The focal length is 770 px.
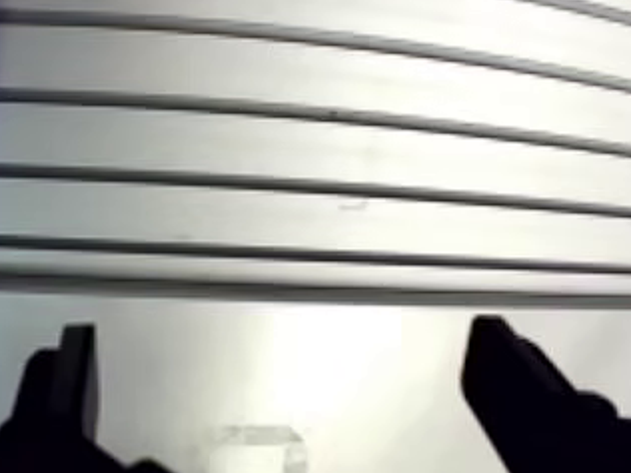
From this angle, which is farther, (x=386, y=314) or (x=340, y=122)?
(x=386, y=314)

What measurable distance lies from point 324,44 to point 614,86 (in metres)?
0.236

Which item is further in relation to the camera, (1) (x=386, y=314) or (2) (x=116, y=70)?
(1) (x=386, y=314)

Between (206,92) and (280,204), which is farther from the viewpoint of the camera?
(280,204)

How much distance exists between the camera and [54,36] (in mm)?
435

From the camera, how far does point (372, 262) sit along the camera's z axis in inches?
21.89

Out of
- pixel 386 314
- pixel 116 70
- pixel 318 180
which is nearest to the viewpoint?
pixel 116 70

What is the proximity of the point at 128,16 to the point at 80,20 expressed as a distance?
0.097ft

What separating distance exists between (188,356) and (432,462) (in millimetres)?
246

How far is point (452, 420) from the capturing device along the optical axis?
25.09 inches

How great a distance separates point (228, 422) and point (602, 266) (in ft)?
1.087

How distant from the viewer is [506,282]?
59.3 cm

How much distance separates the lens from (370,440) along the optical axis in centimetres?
61.3

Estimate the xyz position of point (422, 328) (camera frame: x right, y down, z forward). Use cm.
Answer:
(8.2, 6.9, 57.8)

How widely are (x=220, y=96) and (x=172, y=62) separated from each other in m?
0.037

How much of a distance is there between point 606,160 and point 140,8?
36.5cm

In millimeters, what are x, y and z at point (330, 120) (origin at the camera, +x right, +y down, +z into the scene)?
(11, -76, 507)

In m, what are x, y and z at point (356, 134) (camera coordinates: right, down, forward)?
(0.028, -0.068, 0.511)

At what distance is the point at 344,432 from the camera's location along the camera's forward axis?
1.979 feet

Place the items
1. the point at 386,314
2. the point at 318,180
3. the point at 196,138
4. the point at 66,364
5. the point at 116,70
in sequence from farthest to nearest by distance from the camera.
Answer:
the point at 386,314
the point at 318,180
the point at 196,138
the point at 116,70
the point at 66,364

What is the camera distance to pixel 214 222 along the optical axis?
51.1cm

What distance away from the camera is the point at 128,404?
0.544 metres

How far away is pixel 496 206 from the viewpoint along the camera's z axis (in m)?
0.562
